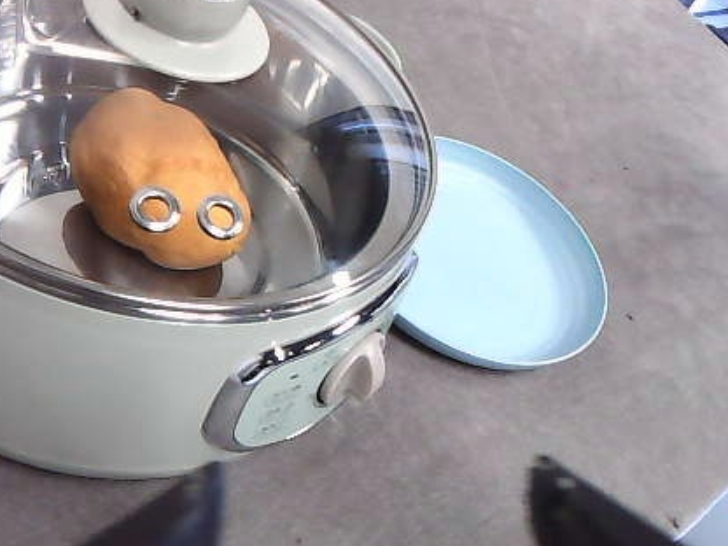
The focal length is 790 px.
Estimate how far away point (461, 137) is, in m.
0.642
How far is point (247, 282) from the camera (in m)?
0.426
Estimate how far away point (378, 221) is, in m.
0.356
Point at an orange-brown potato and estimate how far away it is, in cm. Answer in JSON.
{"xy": [158, 174], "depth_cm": 35.7}
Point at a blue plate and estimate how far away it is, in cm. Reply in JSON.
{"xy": [506, 263], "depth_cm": 56.0}
